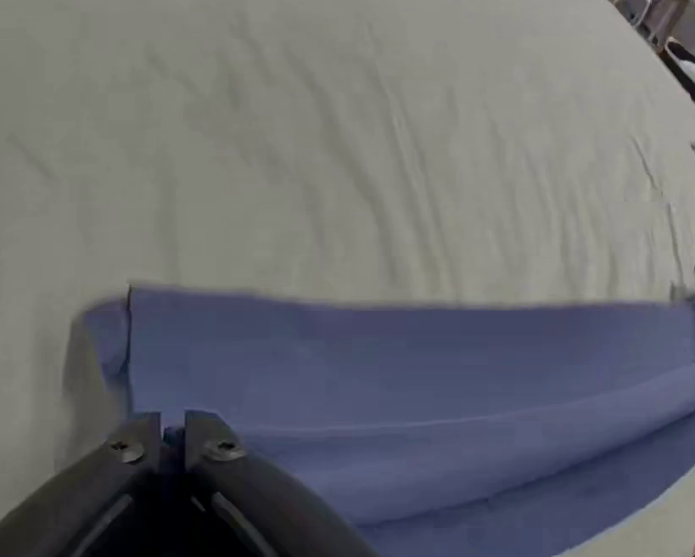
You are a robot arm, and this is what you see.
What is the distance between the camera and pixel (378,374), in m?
~0.206 meters
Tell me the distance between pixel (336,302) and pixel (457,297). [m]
~0.088 meters
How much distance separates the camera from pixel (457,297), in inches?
~11.9 inches
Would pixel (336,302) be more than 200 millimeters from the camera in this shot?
yes
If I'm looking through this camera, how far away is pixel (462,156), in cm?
~37.5 centimeters
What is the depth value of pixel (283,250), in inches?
~10.1 inches
